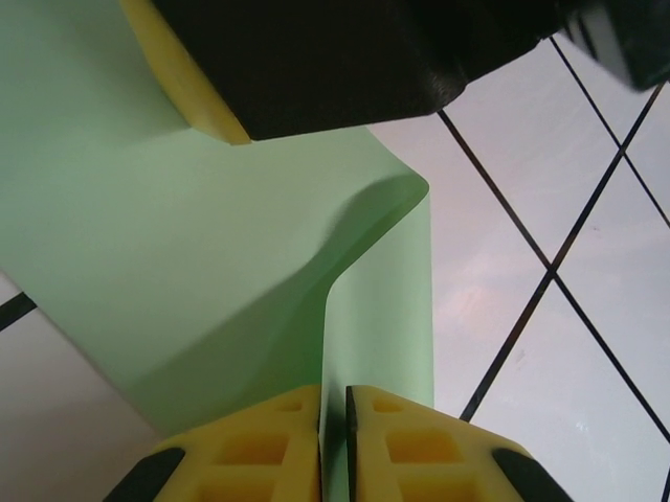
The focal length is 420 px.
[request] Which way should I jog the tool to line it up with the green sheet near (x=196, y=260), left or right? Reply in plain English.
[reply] To bring the tool in line with the green sheet near (x=196, y=260), nudge it left.
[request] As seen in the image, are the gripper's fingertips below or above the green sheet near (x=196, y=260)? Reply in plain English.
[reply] The gripper's fingertips appear below the green sheet near (x=196, y=260) in the image.
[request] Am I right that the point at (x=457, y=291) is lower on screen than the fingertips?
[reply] No.
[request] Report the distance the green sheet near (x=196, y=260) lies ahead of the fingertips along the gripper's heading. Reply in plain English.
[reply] The approach-axis offset between the TCP and the green sheet near (x=196, y=260) is 0.02 m.
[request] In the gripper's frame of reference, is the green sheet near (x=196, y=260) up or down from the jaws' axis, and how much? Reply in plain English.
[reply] The gripper's vertical error to the green sheet near (x=196, y=260), expressed in its own frame, is 0.03 m up.
